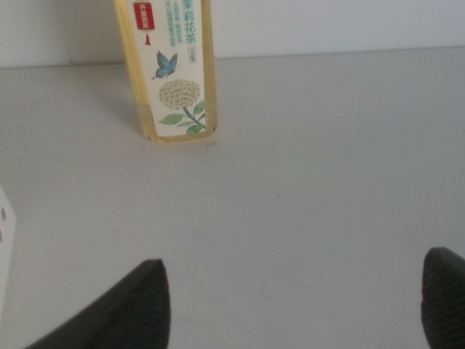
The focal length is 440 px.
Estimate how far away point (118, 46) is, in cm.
41.6
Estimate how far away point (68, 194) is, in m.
0.316
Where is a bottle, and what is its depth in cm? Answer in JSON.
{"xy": [165, 25], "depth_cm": 27.3}
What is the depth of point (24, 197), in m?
0.311
